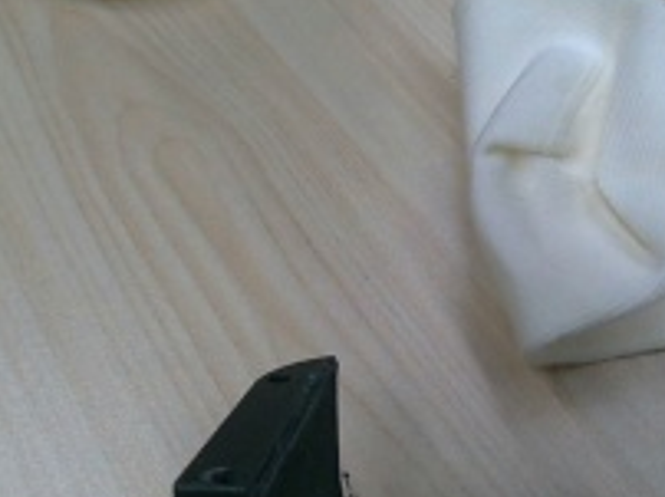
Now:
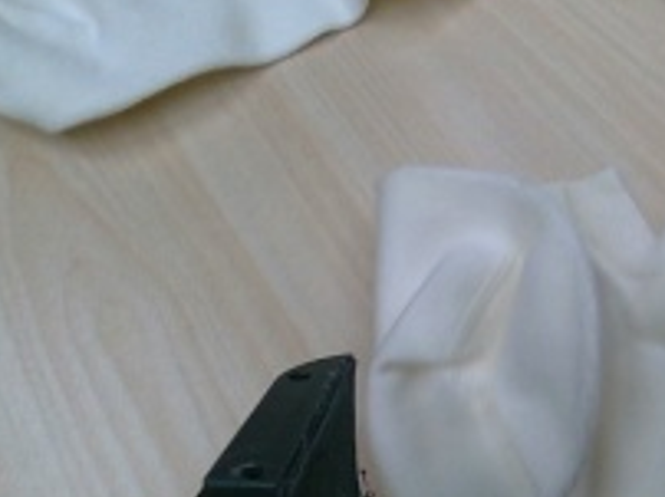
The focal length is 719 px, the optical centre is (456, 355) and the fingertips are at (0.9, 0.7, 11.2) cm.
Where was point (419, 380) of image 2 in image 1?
[522, 166]
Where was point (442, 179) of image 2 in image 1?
out of view
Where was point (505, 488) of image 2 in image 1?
[619, 268]
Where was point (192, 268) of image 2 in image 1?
[254, 107]
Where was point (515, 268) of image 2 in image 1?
[605, 72]
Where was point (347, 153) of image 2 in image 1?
[406, 7]
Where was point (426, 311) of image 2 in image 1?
[527, 96]
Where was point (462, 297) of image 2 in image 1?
[560, 89]
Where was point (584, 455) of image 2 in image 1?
out of view
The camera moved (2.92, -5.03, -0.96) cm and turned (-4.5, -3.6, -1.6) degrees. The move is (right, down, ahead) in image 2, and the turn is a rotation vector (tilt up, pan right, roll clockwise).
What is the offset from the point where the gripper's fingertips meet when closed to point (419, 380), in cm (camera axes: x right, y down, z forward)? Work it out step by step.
In image 1: (522, 166)
Lens distortion: small
Corrected for the turn = (522, 166) rotated by (4.5, 3.6, 1.6) degrees = (576, 105)
Parallax in y = 105 − 380 = -275 px
Pixels from centre = 105 − 355 = -250 px
Depth = (focal length × move down − pixels from centre × move ahead) ÷ parallax = (719 × (-5.03) − (-250) × (-0.96)) ÷ (-275) = (-3616.57 − 240) ÷ (-275) = -3856.57 ÷ (-275) = 14.0 cm
Right of the camera = (x − centre x) × depth ÷ focal length = (419 − 456) × 14.0 ÷ 719 = -0.7 cm
Down from the camera = (y − centre y) × depth ÷ focal length = (380 − 355) × 14.0 ÷ 719 = 0.5 cm
From the fingertips = (right, down, depth) − fingertips = (-0.7, 0.5, 14.0) − (0.9, 0.7, 11.2) = (-1.6, -0.2, 2.8) cm
If I closed now, would that point be between the fingertips? no
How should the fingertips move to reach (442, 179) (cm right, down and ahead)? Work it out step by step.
In image 1: out of view, so can't triangulate
Estimated depth ≈ 14.8 cm
Right of the camera = (x − centre x) × depth ÷ focal length = (442 − 456) × 14.8 ÷ 719 = -0.3 cm
Down from the camera = (y − centre y) × depth ÷ focal length = (179 − 355) × 14.8 ÷ 719 = -3.6 cm
From the fingertips = (right, down, depth) − fingertips = (-0.3, -3.6, 14.8) − (0.9, 0.7, 11.2) = (-1.2, -4.3, 3.6) cm
If I closed now, would that point be between the fingertips? no
